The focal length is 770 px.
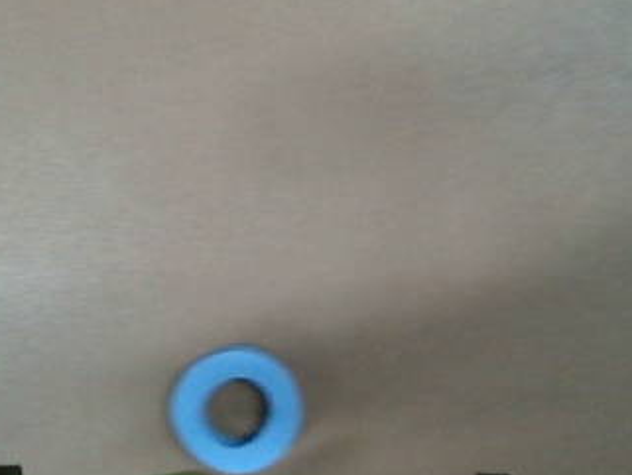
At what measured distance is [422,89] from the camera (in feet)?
0.665

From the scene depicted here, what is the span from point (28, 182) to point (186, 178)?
0.042 meters

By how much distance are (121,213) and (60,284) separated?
25 mm

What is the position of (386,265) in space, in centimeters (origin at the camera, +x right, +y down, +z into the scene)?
(1.9, 0.7, 20.6)

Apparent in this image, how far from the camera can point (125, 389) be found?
20.7cm

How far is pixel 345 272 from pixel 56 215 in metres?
0.079

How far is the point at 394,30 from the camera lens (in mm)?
201

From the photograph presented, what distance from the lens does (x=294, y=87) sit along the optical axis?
0.202m

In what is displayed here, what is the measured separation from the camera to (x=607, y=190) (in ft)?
0.674

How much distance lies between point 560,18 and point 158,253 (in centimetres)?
12.4

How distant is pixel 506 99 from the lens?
203 mm

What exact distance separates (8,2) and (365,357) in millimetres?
134

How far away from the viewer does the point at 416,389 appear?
0.683 ft

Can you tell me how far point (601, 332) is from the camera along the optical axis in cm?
20.8

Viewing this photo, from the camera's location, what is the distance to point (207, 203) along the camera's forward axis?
8.02 inches

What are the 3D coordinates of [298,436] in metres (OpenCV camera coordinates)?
(-0.005, 0.054, 0.209)

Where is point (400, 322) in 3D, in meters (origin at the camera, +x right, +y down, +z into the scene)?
(0.023, 0.023, 0.207)

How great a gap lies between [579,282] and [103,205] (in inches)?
5.10
